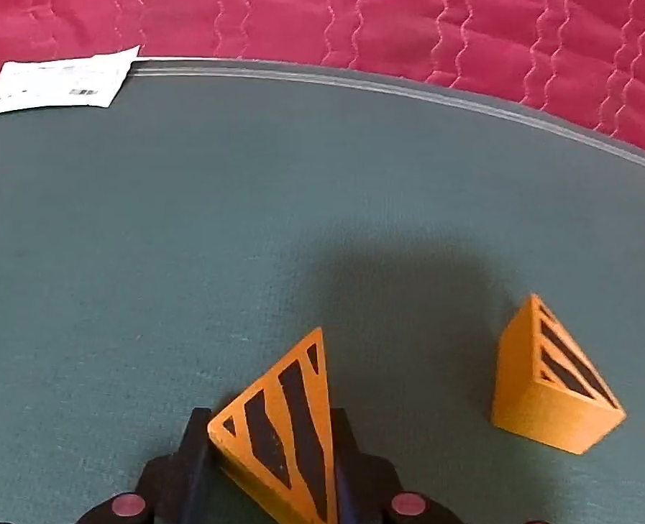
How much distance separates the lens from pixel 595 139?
0.376 meters

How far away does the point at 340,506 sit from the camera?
8.4 cm

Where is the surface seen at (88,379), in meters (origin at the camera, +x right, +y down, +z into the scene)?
(-0.077, 0.038, 0.129)

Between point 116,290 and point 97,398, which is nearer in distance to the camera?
point 97,398

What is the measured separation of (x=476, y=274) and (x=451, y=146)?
12.5cm

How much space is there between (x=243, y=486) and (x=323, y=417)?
0.094 ft

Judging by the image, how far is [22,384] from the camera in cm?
12.2

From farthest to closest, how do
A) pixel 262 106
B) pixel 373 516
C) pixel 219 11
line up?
pixel 219 11, pixel 262 106, pixel 373 516

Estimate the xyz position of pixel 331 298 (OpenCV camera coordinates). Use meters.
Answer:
(0.004, 0.014, 0.171)

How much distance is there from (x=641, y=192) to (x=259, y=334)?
0.353 meters

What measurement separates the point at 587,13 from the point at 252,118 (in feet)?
1.153

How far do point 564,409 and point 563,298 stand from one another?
87mm

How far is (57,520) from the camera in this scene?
0.304 ft

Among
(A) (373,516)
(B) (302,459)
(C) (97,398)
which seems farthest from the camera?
(C) (97,398)

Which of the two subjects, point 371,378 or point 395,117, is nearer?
point 371,378

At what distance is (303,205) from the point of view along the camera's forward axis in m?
0.213

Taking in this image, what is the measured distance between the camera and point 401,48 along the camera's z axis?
1.223 ft

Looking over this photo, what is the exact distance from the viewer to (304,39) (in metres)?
0.368

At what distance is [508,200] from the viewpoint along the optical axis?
9.77 inches

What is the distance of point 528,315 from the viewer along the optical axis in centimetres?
14.4

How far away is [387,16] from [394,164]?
0.632 ft

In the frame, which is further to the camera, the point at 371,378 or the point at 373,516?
the point at 371,378

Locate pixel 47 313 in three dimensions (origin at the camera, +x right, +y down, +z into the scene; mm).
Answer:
(-104, 18, 145)
